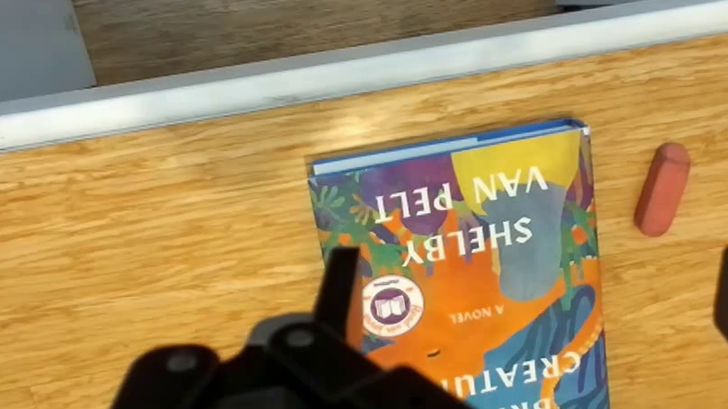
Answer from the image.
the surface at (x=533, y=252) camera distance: 367 millimetres
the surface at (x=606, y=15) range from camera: 382 millimetres
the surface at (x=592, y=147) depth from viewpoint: 390 millimetres
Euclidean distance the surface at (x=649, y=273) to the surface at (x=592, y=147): 96 millimetres
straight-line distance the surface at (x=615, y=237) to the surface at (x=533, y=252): 76 millimetres
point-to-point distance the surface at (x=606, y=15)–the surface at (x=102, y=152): 299 millimetres
